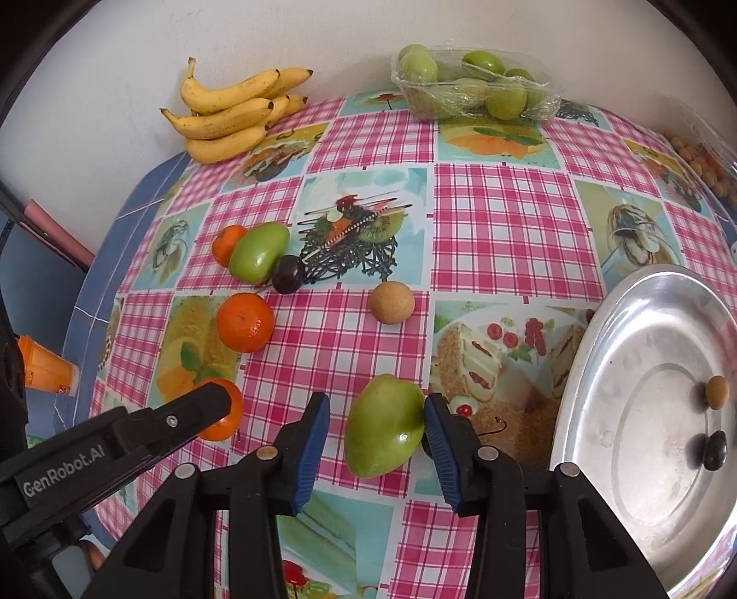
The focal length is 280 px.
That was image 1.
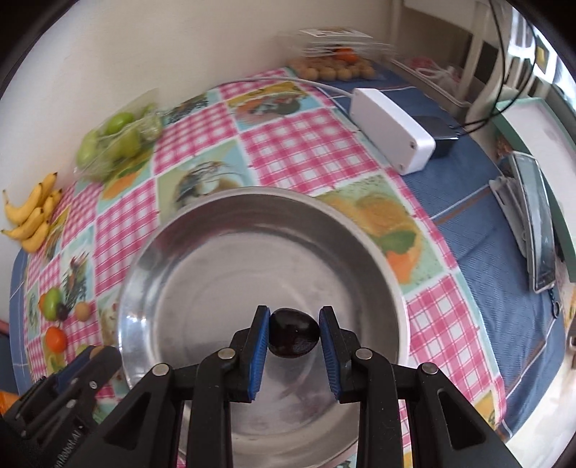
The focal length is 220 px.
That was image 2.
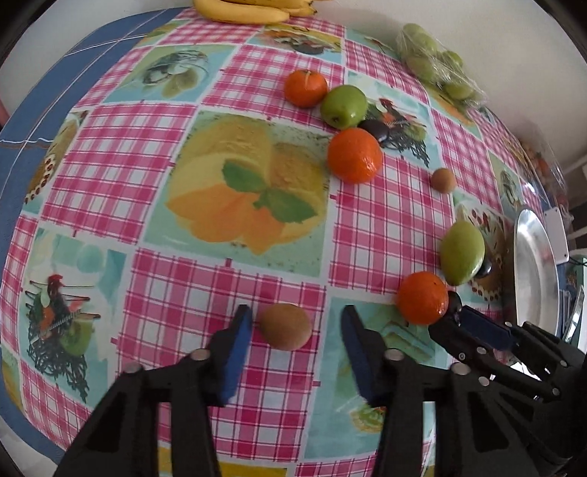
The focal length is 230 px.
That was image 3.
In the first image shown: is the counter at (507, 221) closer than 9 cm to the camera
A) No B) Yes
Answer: A)
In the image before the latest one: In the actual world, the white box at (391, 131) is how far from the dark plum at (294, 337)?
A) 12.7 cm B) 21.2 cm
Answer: B)
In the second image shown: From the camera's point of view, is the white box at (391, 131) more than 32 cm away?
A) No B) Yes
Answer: A)
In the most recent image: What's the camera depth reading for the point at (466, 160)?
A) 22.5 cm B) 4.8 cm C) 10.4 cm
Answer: A)
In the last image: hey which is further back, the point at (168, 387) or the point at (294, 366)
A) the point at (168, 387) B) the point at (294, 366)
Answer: B)
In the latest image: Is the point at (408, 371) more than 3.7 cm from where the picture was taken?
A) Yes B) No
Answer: A)
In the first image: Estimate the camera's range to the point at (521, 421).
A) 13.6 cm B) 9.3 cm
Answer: A)
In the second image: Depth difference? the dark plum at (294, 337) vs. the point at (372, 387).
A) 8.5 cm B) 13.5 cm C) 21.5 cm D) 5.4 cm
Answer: D)
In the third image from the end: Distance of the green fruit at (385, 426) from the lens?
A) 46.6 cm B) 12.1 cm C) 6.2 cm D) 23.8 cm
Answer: B)
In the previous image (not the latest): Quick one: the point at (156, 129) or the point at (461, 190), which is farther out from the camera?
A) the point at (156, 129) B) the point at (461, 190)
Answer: A)
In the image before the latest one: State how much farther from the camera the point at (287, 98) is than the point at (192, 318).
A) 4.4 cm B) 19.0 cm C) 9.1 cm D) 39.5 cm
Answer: C)
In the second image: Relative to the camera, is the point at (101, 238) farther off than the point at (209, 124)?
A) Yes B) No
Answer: B)
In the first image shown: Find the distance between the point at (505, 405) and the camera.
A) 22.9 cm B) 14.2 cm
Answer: B)
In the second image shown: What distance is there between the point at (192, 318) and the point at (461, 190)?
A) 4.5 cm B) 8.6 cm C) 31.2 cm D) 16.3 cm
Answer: C)
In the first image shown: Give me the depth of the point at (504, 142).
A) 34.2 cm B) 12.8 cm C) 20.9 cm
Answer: C)
